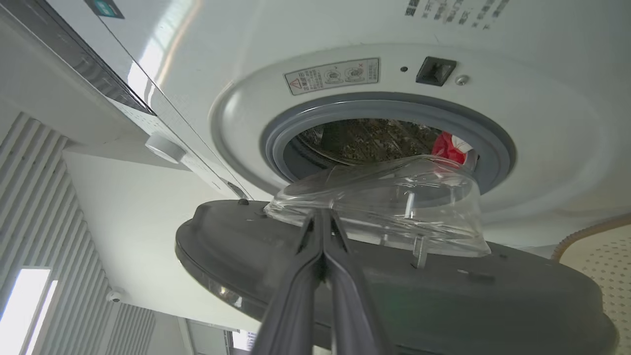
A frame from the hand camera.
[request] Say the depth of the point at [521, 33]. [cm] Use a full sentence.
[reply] The depth of the point at [521, 33] is 12.3 centimeters.
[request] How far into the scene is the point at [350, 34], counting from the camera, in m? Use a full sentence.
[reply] From the viewpoint of this photo, the point at [350, 34] is 0.142 meters away.
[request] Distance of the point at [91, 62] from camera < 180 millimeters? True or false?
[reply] false
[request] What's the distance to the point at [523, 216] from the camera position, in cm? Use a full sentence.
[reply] Measured from the camera, the point at [523, 216] is 36.8 centimeters away.
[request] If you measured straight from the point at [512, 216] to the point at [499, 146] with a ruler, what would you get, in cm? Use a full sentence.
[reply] The real-world distance between the point at [512, 216] and the point at [499, 146] is approximately 22.3 centimeters.
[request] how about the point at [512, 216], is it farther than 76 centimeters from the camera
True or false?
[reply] false
